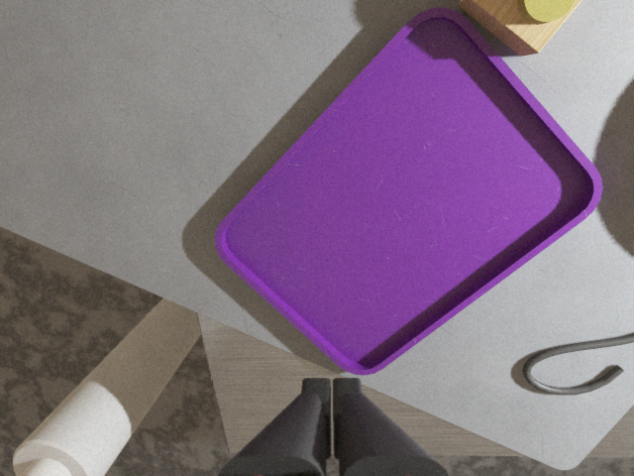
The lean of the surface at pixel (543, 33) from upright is 90°.
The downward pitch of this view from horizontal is 69°.
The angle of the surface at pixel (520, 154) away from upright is 90°.
